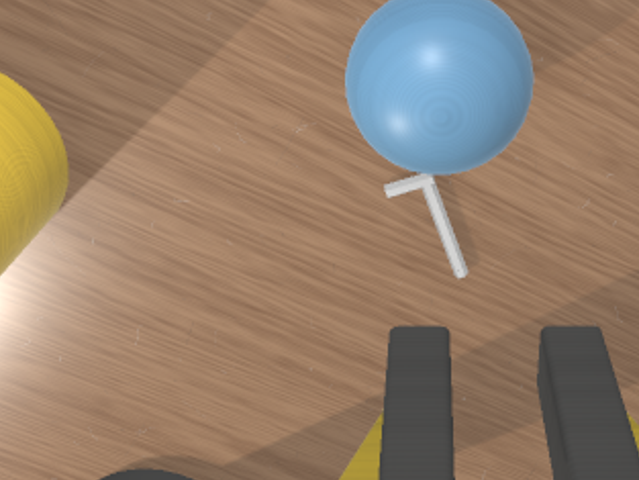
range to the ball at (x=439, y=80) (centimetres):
22.9
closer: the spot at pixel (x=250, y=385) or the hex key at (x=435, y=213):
hex key at (x=435, y=213)
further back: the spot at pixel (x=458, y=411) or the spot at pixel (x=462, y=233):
spot at pixel (x=458, y=411)
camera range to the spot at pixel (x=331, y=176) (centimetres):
32.4
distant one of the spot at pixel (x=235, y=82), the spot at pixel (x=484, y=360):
spot at pixel (x=484, y=360)
